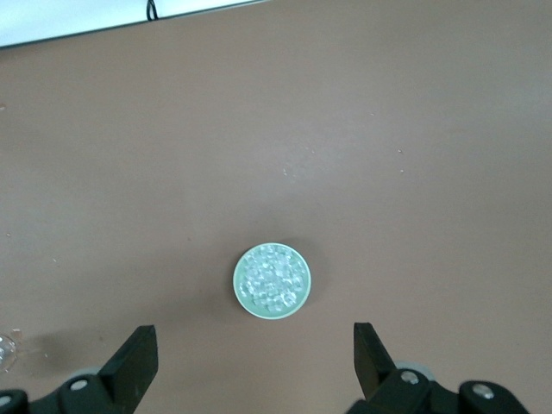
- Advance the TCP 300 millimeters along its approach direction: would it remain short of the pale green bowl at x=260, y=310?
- yes
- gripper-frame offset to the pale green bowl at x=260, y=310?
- left 17 millimeters, down 171 millimeters, forward 411 millimeters
